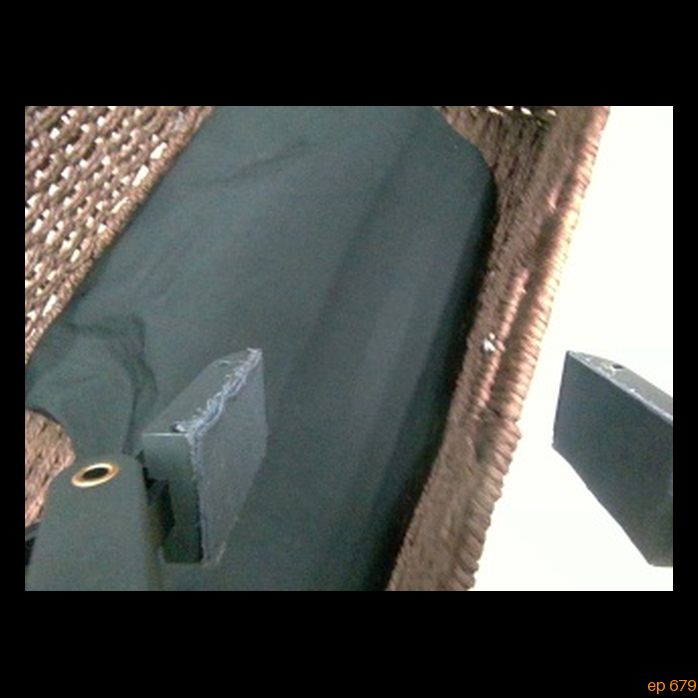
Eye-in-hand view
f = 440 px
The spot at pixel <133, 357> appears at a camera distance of 23 cm.
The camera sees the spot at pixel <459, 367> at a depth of 24 cm.
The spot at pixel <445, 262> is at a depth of 24 cm.
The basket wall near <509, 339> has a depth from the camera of 15 cm.
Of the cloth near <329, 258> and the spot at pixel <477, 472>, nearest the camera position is the spot at pixel <477, 472>.
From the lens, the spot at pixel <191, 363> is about 22 cm away.
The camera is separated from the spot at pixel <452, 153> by 25 cm.
